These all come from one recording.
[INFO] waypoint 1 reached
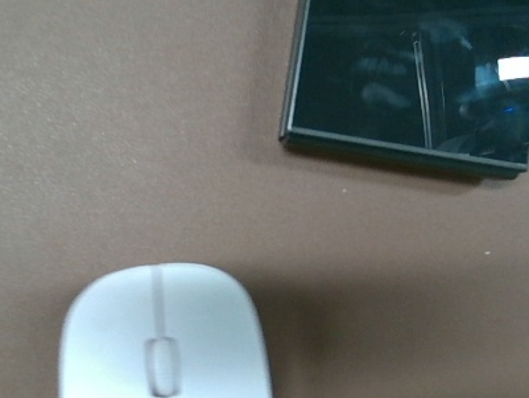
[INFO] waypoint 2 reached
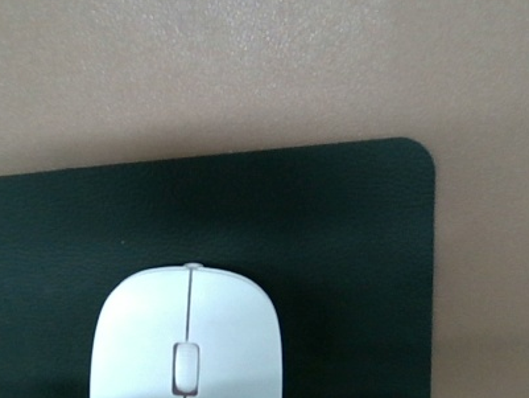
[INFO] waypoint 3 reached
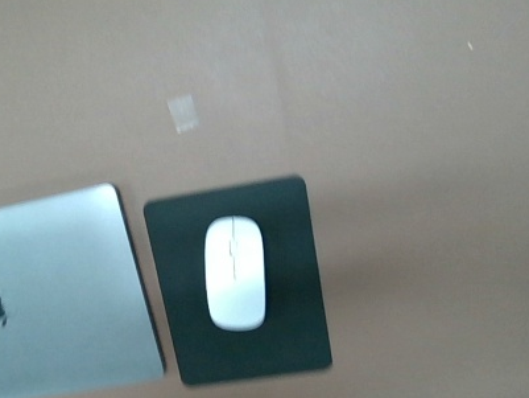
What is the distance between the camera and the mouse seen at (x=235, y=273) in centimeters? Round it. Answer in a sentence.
The camera depth at the mouse seen at (x=235, y=273) is 50cm.
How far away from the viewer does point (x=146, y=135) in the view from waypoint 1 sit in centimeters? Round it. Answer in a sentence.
The depth of point (x=146, y=135) in the view from waypoint 1 is 15cm.
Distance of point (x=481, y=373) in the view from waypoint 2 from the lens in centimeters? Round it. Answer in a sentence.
Along the camera's viewing axis, point (x=481, y=373) in the view from waypoint 2 is 17cm out.
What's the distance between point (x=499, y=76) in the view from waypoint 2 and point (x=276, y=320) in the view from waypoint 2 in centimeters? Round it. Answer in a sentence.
The 3D distance between point (x=499, y=76) in the view from waypoint 2 and point (x=276, y=320) in the view from waypoint 2 comes to 9cm.
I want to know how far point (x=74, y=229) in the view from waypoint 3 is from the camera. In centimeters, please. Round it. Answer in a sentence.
In camera coordinates, point (x=74, y=229) in the view from waypoint 3 has a depth of 50cm.
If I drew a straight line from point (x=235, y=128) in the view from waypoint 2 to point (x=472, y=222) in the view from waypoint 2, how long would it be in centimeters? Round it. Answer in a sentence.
As the crow flies, point (x=235, y=128) in the view from waypoint 2 to point (x=472, y=222) in the view from waypoint 2 is 8cm.
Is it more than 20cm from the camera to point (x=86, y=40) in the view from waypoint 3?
yes
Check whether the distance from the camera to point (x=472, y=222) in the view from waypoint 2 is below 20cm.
yes
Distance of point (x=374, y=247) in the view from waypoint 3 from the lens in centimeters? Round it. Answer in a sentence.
The depth of point (x=374, y=247) in the view from waypoint 3 is 51cm.
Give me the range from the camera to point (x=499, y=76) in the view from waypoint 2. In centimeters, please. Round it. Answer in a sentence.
The z-distance from the camera to point (x=499, y=76) in the view from waypoint 2 is 15cm.
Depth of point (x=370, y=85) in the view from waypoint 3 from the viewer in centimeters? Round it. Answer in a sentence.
From where the picture was taken, point (x=370, y=85) in the view from waypoint 3 is about 49cm away.
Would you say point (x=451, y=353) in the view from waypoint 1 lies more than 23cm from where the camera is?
no
